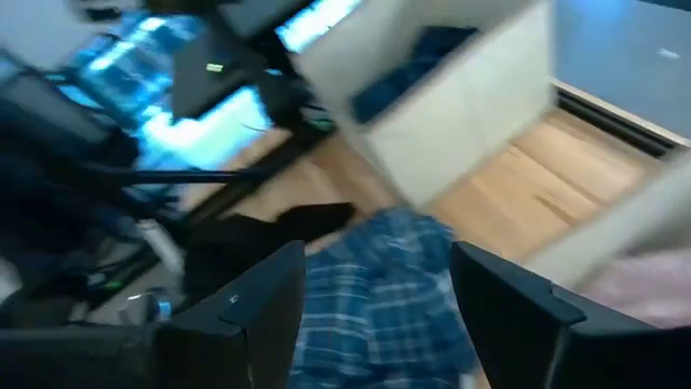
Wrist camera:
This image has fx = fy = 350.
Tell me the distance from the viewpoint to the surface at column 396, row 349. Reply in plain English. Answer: Estimated at 15.3in.
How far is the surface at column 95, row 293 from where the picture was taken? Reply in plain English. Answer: 32.3in from the camera.
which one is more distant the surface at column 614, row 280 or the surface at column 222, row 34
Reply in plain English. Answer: That would be the surface at column 222, row 34.
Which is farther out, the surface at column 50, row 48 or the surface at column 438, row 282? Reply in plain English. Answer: It would be the surface at column 50, row 48.
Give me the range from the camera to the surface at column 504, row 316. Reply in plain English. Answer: It's 3.1in away.
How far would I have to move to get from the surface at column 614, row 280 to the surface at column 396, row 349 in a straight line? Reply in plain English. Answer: 8.8in or so.
